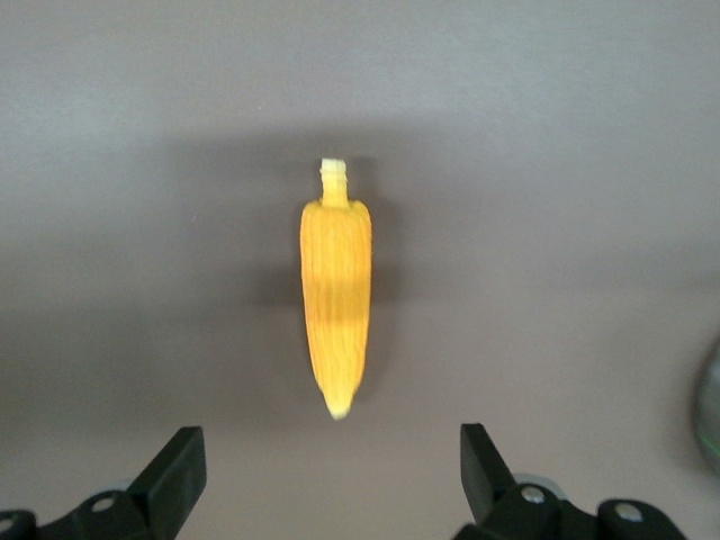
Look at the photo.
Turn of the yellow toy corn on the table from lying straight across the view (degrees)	90
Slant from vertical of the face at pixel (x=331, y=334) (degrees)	85
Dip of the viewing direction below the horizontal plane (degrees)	70
